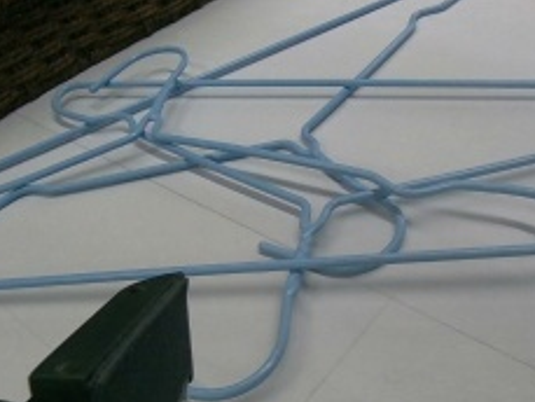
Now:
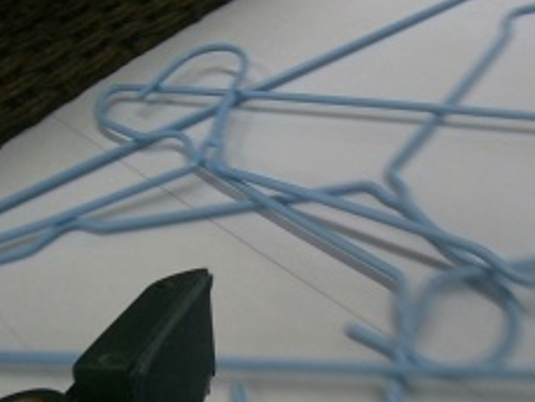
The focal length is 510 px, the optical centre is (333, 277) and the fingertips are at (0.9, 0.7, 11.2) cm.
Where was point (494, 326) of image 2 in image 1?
[382, 235]
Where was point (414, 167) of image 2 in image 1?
[326, 128]
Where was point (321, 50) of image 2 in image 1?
[255, 49]
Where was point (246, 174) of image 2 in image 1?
[179, 137]
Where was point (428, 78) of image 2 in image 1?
[344, 64]
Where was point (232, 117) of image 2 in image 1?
[174, 103]
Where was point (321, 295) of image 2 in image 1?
[238, 225]
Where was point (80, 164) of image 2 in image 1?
[35, 146]
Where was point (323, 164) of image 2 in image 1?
[249, 132]
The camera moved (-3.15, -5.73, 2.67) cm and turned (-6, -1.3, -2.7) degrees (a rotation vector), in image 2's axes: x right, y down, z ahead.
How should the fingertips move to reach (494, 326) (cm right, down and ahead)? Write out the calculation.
Match in image 1: (382, 235)
Lens distortion: small
Without the rotation = (382, 235) rotated by (6, 1.3, 2.7) degrees = (398, 183)
Parallax in y = 183 - 326 = -143 px
Pixels from centre = 183 - 277 = -94 px
Depth = (focal length * move down - pixels from centre * move ahead) / parallax = (510 * (-5.73) - (-94) * 2.67) / (-143) = (-2922.3 - (-250.98)) / (-143) = -2671.32 / (-143) = 18.7 cm
Right of the camera = (x - centre x) * depth / focal length = (494 - 333) * 18.7 / 510 = 5.9 cm
Down from the camera = (y - centre y) * depth / focal length = (326 - 277) * 18.7 / 510 = 1.8 cm
From the fingertips = (right, down, depth) - fingertips = (5.9, 1.8, 18.7) - (0.9, 0.7, 11.2) = (5.0, 1.1, 7.5) cm
Would closing now pinch that exact spot? no
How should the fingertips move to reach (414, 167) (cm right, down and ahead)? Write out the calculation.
Match in image 1: (326, 128)
Lens distortion: small
Without the rotation = (326, 128) rotated by (6, 1.3, 2.7) degrees = (346, 68)
Parallax in y = 68 - 167 = -99 px
Pixels from centre = 68 - 277 = -209 px
Depth = (focal length * move down - pixels from centre * move ahead) / parallax = (510 * (-5.73) - (-209) * 2.67) / (-99) = (-2922.3 - (-558.03)) / (-99) = -2364.27 / (-99) = 23.9 cm
Right of the camera = (x - centre x) * depth / focal length = (414 - 333) * 23.9 / 510 = 3.8 cm
Down from the camera = (y - centre y) * depth / focal length = (167 - 277) * 23.9 / 510 = -5.2 cm
From the fingertips = (right, down, depth) - fingertips = (3.8, -5.2, 23.9) - (0.9, 0.7, 11.2) = (2.9, -5.9, 12.7) cm
Would closing now pinch that exact spot? no
